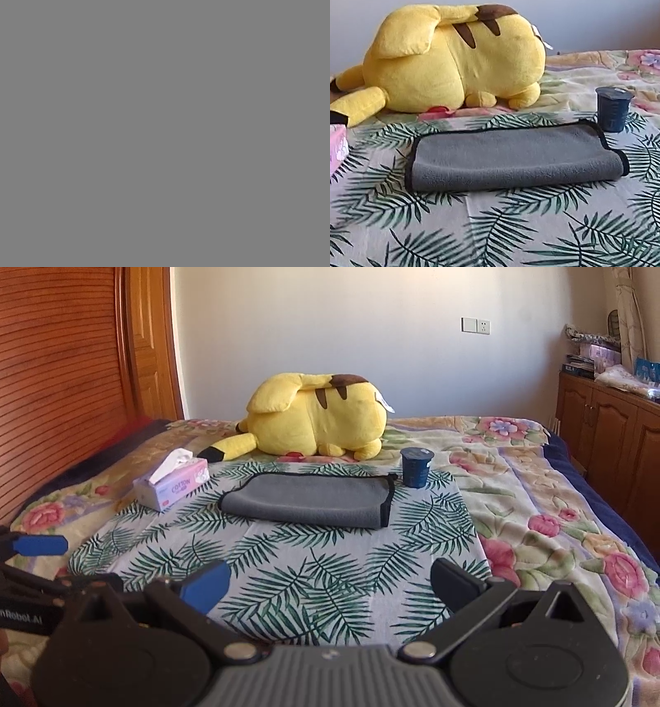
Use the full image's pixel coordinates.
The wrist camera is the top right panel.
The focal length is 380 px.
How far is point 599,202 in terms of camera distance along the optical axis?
444mm

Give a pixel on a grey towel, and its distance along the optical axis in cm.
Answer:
(512, 159), 51.9 cm

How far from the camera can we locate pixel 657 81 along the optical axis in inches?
38.19

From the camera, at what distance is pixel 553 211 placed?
16.79 inches

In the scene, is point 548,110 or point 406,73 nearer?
point 406,73

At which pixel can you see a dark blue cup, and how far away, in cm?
(613, 107), 61.6 cm

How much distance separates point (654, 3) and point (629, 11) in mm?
151

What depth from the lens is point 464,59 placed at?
2.501 feet

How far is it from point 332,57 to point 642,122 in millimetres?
1482

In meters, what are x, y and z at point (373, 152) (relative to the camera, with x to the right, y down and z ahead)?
(-0.185, 0.027, 0.563)

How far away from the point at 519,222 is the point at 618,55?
2.753 feet

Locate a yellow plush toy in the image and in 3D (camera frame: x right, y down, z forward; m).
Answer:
(448,64), at (-0.093, -0.137, 0.747)

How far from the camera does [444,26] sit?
2.518 ft

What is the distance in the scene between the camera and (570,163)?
48.9 cm

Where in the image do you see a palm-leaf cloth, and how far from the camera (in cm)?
(494,248), 36.9 cm

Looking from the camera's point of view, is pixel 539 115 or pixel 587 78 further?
pixel 587 78

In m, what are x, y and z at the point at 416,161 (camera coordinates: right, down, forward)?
(-0.106, 0.036, 0.505)

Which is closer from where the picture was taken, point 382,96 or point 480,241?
point 480,241

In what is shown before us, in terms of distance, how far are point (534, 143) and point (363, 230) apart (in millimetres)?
288

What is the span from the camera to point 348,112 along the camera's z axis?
2.170 feet

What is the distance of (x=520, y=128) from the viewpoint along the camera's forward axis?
622 millimetres
